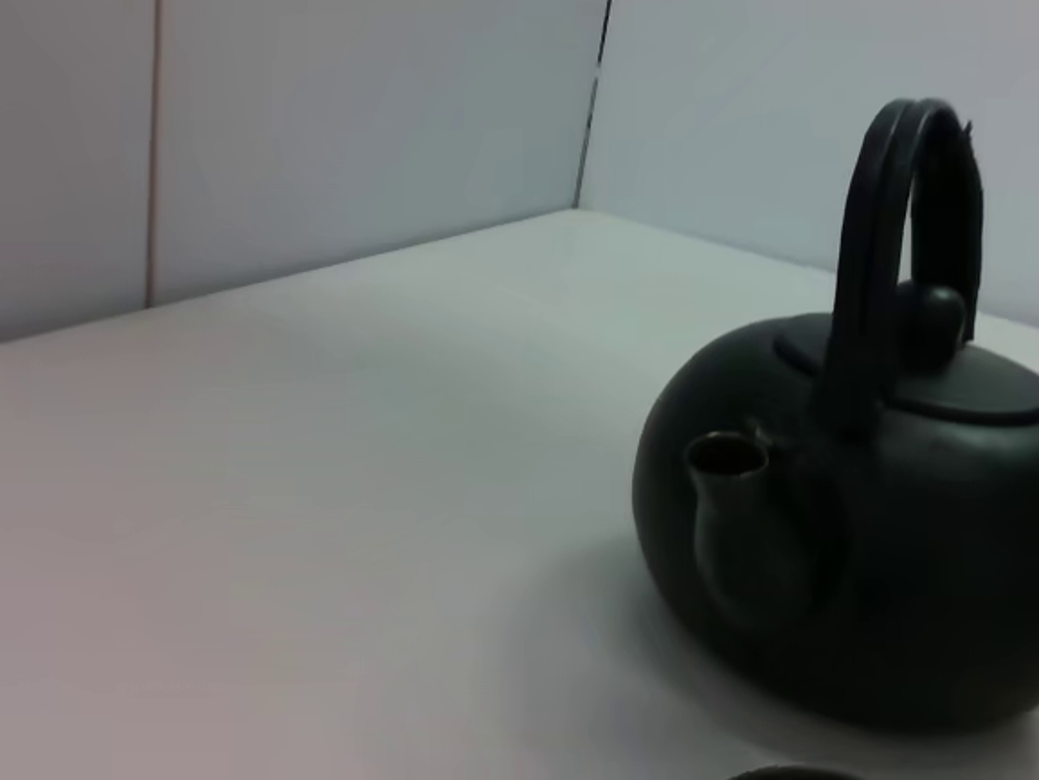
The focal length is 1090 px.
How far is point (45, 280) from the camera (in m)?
0.447
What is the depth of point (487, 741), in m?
0.260
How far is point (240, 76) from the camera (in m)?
0.502
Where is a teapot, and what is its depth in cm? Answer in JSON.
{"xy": [903, 546], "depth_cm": 25.0}
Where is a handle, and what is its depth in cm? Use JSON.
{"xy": [881, 256], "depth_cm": 25.3}
